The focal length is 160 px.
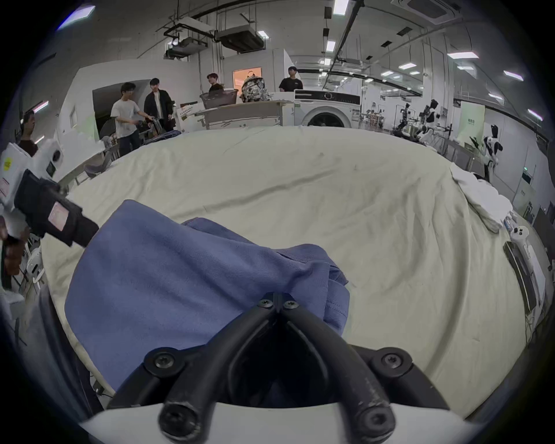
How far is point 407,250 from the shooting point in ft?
0.46

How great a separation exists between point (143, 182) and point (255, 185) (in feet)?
0.95

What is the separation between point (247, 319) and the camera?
10.7 cm

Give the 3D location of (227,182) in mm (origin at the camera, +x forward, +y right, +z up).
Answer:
(262, -84, 66)

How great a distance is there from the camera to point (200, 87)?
418.8 cm

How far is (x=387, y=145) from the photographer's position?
1.592 feet

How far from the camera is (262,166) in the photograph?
30.5cm

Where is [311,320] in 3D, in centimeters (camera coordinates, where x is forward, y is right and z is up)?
(10.3, 2.4, -7.1)

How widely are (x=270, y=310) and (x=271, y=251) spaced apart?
0.210 ft

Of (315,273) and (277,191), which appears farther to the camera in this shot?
(277,191)

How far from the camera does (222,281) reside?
0.529 feet

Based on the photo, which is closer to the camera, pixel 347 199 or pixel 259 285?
pixel 259 285

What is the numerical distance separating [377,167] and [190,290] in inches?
15.42

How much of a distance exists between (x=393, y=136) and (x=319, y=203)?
95.3 centimetres

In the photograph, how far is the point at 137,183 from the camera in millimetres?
297

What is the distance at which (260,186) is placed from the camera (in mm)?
245

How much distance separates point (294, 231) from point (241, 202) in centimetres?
8.7

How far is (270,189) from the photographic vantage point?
23.8cm

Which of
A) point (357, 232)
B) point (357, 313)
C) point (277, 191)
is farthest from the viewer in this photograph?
point (277, 191)

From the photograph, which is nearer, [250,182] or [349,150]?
[250,182]

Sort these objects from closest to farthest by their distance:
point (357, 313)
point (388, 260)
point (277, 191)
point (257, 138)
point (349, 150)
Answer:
point (357, 313) < point (388, 260) < point (277, 191) < point (349, 150) < point (257, 138)

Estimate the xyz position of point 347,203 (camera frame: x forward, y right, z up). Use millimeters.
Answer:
(208, 95, 26)

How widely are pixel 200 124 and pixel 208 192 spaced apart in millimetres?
1681
